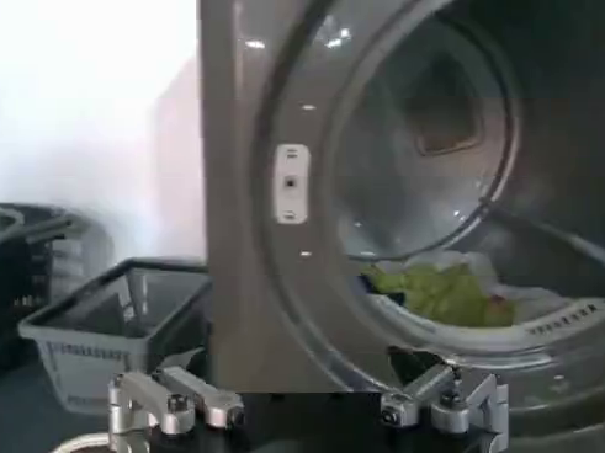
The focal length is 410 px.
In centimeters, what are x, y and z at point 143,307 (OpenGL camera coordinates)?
(-5.4, -2.7, -13.3)

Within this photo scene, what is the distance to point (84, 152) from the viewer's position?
0.127 meters

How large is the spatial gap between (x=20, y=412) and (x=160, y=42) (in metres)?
0.109

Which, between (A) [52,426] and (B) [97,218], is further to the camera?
(B) [97,218]

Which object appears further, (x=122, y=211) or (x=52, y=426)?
(x=122, y=211)

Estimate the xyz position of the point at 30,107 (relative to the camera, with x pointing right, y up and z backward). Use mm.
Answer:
(-87, 38, -124)

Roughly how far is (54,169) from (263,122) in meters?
0.111

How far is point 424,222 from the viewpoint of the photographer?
0.128m

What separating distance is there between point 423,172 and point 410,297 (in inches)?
1.66

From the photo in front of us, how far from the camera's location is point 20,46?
0.390 feet

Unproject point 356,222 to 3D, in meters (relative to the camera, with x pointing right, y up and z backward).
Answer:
(0.017, 0.001, -0.129)

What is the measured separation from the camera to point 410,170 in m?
0.126

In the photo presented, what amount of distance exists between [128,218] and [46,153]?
3.4 cm

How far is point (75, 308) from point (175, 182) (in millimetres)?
48

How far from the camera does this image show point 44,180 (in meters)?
0.130

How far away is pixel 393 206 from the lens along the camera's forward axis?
0.128 metres

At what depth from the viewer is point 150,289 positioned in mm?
132

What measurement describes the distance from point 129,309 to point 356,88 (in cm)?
11.1

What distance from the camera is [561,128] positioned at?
0.342 feet

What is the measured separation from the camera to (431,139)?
0.124m
